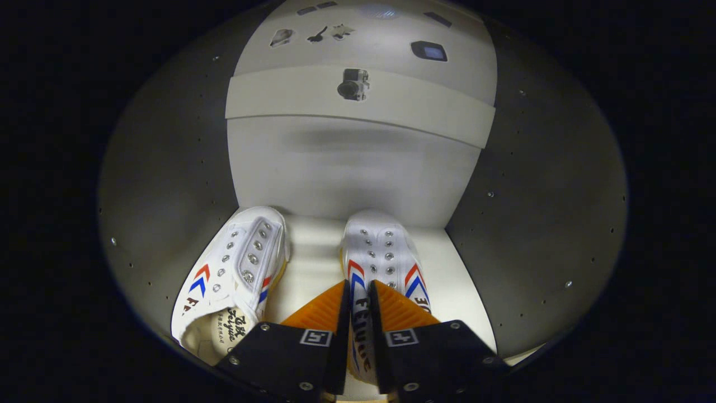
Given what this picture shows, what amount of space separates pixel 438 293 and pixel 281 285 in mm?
176

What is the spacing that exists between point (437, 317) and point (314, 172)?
24.7 cm

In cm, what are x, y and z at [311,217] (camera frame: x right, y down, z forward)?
(-8.0, 1.5, 27.4)

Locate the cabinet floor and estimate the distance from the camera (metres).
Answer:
[313,263], 0.200 metres

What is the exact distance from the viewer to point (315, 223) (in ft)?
0.87

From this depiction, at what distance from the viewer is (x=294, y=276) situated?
179 mm

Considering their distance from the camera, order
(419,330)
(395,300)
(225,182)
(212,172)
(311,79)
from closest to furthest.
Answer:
(419,330) → (395,300) → (311,79) → (212,172) → (225,182)

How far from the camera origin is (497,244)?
0.16m

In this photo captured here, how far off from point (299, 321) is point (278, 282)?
0.11 meters

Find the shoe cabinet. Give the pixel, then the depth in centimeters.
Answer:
(358, 168), 22.7 centimeters

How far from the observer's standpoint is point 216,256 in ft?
0.39

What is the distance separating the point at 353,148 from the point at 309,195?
0.322 ft

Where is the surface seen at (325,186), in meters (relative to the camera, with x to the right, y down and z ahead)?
(-0.051, -0.035, 0.241)

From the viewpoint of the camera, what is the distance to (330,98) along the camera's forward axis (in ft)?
0.56

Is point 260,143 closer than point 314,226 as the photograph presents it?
Yes

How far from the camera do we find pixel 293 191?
9.62 inches

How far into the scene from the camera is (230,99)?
0.15 meters

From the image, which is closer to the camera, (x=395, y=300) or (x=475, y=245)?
(x=395, y=300)

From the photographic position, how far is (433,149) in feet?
0.69
